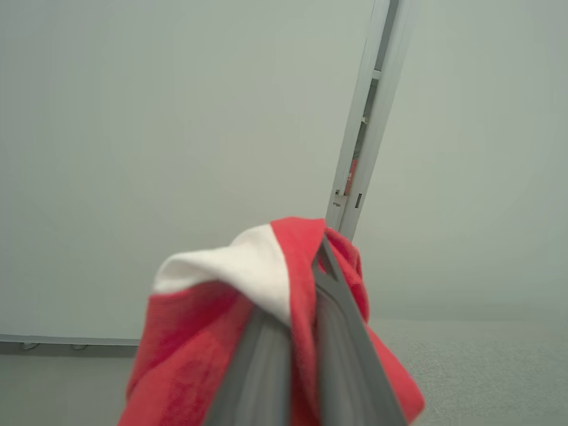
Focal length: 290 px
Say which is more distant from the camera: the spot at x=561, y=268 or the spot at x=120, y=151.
spot at x=561, y=268

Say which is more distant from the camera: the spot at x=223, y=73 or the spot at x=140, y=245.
spot at x=140, y=245

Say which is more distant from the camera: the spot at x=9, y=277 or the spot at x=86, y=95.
spot at x=9, y=277

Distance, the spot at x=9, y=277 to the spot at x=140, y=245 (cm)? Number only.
27.3

